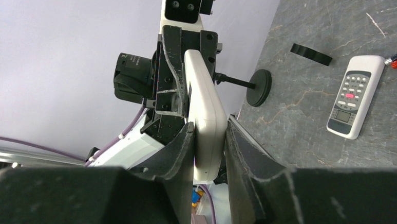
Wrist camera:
What depth would a depth sensor at the camera report for the buttoned remote at [355, 95]? Measure in cm.
Answer: 34.5 centimeters
What's the sideways correction so the jaws line up with the buttoned remote at [355, 95]? Measure in cm.
Answer: 22.5 centimeters to the right
